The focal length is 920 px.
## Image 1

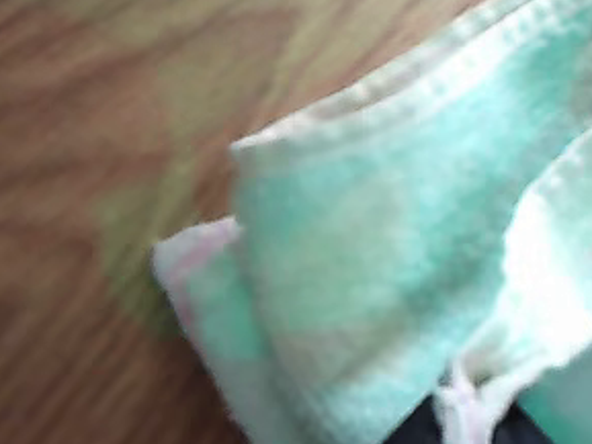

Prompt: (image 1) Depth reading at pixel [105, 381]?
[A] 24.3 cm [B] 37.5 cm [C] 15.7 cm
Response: [C]

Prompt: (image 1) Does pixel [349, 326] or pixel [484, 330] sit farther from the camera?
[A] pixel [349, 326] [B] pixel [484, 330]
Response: [A]

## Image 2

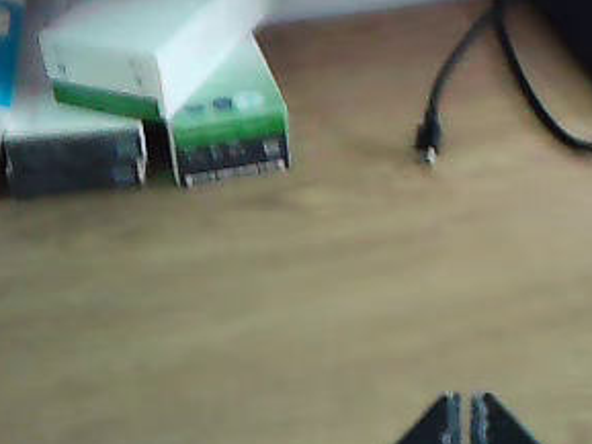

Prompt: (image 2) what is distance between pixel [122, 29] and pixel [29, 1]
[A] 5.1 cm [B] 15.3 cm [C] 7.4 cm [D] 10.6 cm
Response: [D]

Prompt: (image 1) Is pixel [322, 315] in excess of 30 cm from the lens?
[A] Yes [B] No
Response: [B]

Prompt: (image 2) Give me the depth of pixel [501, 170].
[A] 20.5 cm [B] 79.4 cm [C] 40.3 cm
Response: [C]

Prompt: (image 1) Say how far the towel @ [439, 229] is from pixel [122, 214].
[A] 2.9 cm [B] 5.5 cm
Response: [B]

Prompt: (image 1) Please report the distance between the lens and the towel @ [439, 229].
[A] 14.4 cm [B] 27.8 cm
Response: [A]

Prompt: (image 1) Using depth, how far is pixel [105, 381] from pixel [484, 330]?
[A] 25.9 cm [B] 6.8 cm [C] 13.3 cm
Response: [B]

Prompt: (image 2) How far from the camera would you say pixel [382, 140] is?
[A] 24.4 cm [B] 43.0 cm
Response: [B]

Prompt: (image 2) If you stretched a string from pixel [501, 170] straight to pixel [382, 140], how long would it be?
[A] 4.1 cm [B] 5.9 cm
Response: [B]

